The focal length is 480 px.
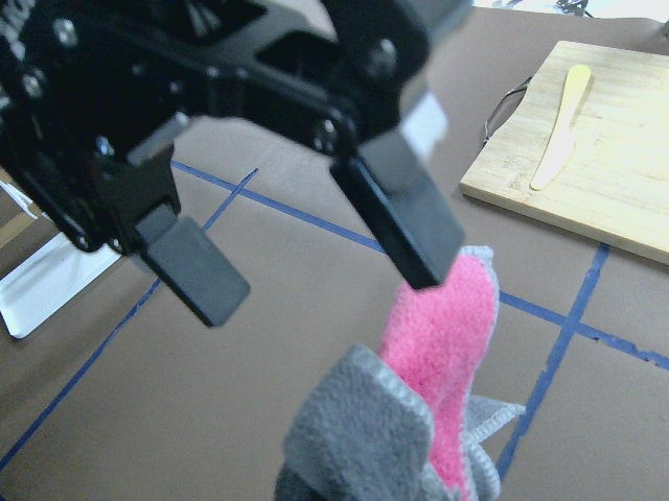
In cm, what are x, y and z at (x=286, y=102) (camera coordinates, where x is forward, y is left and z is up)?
(11.1, 1.1, 3.4)

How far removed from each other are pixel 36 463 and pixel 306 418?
1.460 feet

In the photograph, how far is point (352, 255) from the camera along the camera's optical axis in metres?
0.50

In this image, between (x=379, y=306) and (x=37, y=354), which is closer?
(x=379, y=306)

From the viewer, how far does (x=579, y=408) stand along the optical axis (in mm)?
360

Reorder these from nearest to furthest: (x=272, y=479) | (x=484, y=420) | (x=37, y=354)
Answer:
(x=484, y=420) < (x=272, y=479) < (x=37, y=354)

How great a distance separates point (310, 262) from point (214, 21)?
0.40 meters

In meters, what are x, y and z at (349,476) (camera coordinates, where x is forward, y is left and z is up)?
(0.146, -0.004, -0.069)

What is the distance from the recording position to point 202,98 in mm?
112

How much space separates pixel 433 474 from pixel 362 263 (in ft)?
1.09

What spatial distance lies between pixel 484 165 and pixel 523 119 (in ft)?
0.24

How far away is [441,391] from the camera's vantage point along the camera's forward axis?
0.548 feet

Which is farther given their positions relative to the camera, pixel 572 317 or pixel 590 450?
pixel 572 317

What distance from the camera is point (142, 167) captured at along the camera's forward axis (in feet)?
0.50

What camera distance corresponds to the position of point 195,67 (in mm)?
108

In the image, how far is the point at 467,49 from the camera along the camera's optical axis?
2.065 ft

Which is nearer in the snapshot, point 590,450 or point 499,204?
point 590,450

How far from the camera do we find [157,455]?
435 mm

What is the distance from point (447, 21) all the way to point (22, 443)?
56.9 centimetres

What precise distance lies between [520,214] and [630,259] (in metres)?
0.10

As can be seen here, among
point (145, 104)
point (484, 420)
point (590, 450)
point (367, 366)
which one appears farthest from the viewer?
point (590, 450)

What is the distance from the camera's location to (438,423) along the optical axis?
16.9cm

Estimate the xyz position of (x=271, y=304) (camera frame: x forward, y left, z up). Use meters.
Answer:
(0.491, 0.066, -0.056)
